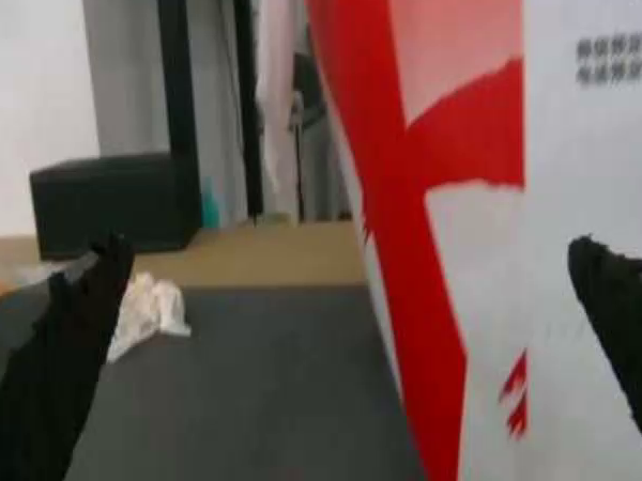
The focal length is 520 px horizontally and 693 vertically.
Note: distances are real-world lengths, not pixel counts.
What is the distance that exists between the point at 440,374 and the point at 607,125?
0.289 feet

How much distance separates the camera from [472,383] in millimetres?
189

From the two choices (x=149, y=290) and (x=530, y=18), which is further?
(x=149, y=290)

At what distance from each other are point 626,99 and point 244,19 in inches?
53.97

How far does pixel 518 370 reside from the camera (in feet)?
0.58

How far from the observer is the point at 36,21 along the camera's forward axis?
79.9 cm

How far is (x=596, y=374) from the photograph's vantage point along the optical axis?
17.2 cm

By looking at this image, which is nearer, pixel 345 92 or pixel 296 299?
pixel 345 92

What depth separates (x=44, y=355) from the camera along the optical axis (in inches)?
3.41

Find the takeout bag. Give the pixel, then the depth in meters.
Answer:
(604, 136), 0.165 meters

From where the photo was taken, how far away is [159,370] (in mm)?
436

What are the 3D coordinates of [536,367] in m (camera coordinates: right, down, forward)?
(0.072, 0.032, 0.175)

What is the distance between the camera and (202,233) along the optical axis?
0.79 meters

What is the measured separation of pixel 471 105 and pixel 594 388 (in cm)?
8.2

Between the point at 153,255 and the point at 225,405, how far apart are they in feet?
1.16

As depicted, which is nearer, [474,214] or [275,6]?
[474,214]

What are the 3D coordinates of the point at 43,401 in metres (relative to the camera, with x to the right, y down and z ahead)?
(-0.047, 0.020, 0.085)

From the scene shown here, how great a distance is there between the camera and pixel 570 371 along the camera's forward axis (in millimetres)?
173
